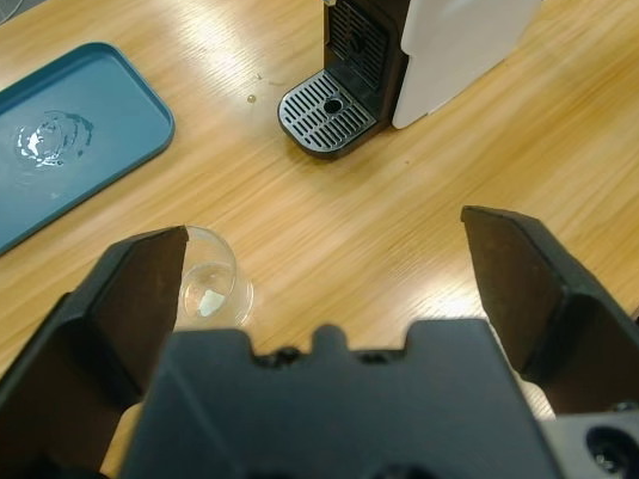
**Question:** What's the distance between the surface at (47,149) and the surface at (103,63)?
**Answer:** 0.117 metres

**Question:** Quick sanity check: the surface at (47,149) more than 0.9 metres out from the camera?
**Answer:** no

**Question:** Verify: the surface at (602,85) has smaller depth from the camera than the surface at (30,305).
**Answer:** no

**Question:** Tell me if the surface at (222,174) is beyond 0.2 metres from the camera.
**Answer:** yes

